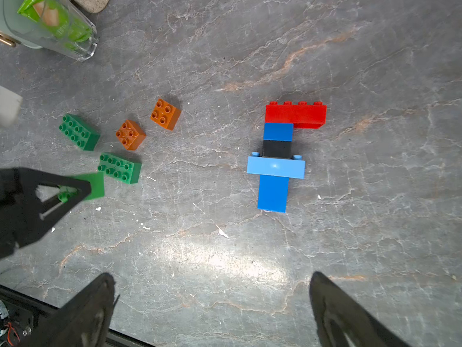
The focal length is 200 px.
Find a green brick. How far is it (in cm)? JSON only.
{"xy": [78, 131], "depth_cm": 32.7}
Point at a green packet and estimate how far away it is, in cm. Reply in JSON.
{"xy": [38, 7], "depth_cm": 28.6}
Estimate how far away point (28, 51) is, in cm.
38.9
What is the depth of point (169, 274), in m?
0.307
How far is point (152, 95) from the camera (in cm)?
31.2
